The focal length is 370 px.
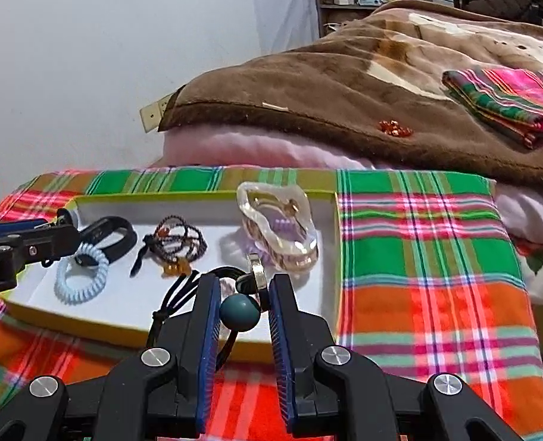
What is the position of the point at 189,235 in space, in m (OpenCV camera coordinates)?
(-0.076, 0.015, 0.338)

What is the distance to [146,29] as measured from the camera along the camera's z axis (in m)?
1.10

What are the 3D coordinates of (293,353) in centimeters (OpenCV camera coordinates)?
(0.6, 3.2, 8.4)

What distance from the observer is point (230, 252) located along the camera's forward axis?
315 millimetres

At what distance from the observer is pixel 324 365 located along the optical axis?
79 mm

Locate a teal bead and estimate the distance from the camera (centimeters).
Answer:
(241, 311), 11.4 centimeters

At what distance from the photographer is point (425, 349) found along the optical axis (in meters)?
0.22

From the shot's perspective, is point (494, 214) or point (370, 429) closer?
point (370, 429)

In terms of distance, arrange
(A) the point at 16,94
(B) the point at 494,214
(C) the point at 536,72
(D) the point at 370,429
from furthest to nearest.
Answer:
(A) the point at 16,94
(C) the point at 536,72
(B) the point at 494,214
(D) the point at 370,429

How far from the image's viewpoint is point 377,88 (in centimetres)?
60.0

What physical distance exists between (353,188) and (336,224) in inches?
3.04

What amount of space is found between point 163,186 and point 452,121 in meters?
0.45

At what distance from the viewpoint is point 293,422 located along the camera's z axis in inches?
2.76

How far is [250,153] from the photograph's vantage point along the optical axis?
1.678ft

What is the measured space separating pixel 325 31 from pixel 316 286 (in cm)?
230.4

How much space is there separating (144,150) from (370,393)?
132.2 cm

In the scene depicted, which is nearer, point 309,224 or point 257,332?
point 257,332

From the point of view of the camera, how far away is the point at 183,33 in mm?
1250
